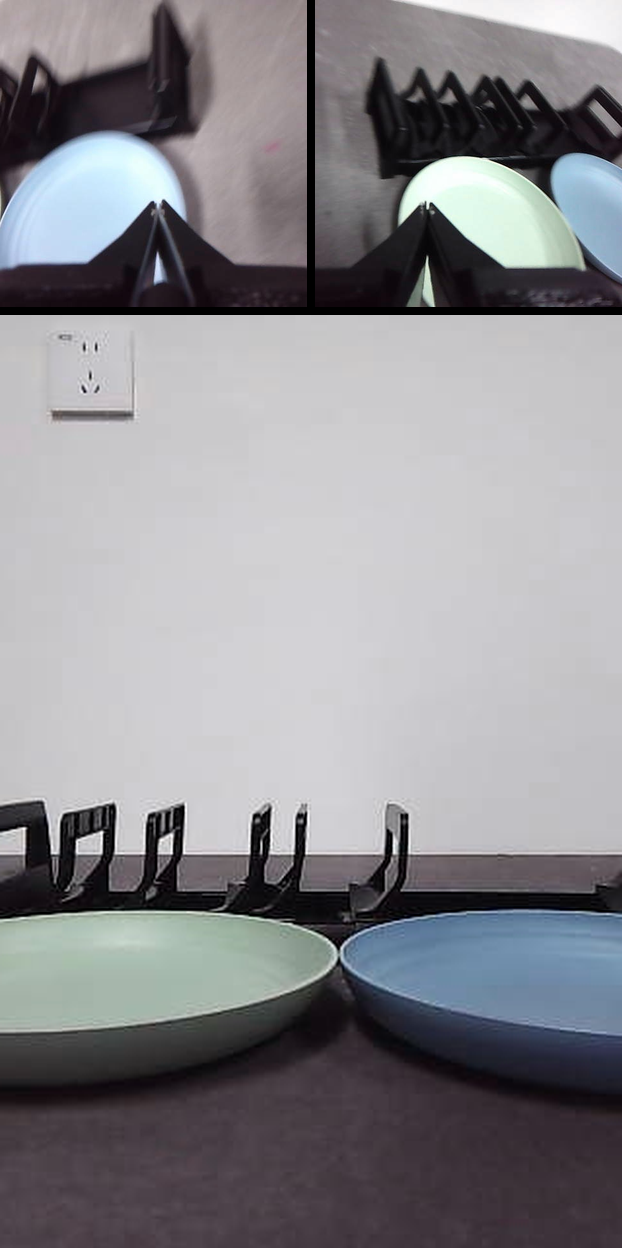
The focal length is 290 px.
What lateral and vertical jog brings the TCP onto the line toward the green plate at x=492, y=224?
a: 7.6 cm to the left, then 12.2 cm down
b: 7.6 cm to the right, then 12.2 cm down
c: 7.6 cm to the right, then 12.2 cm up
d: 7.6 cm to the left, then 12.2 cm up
b
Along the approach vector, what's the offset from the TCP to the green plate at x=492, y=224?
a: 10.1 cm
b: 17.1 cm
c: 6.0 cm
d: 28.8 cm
b
